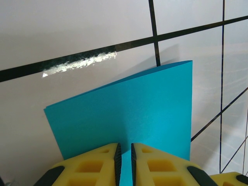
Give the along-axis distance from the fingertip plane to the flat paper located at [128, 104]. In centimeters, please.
0.8cm

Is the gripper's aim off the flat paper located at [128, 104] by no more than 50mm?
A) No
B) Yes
B

